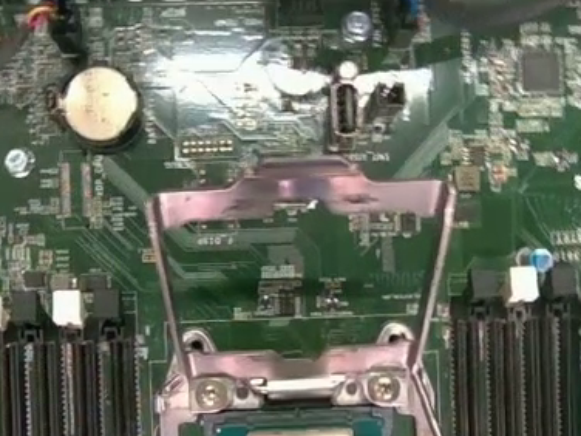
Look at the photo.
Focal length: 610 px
How far is the spot at (235,410) from where the picture was taken? (in cm) 16.1 centimeters
How far from the camera would you say the spot at (39,47) is? (in cm) 17.5 centimeters
Where along the depth axis is the spot at (210,245), counting from the camera? (in cm) 17.1 centimeters
Next, the distance between the spot at (235,410) and the spot at (303,40). (in cm) 10.5 centimeters
How far away from the viewer does the spot at (475,71) sit? (in cm) 18.0 centimeters
Could you estimate how far the spot at (14,258) is from the camera? (in cm) 16.8 centimeters
What's the range from the camera to the spot at (509,245)? (in cm) 17.5 centimeters
